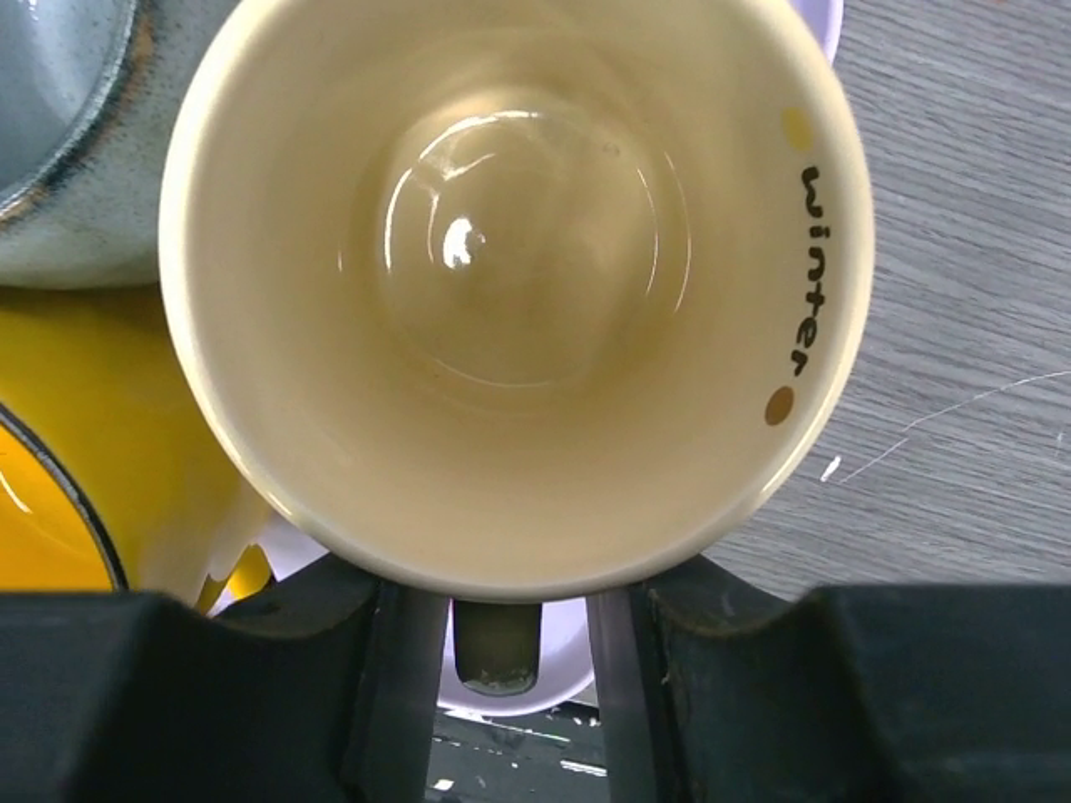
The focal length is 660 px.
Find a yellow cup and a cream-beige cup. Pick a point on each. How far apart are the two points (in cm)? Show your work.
Yellow cup: pixel (121, 492), depth: about 9.9 cm
Cream-beige cup: pixel (519, 266), depth: about 13.3 cm
Gap across the image: about 7.3 cm
Depth gap = 13.3 - 9.9 = 3.4 cm
Distance = sqrt(gap across the image^2 + depth gap^2) = sqrt(7.3^2 + 3.4^2) = 8.1 cm
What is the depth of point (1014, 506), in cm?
19.0
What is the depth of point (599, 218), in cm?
12.8
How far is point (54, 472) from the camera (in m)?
0.091
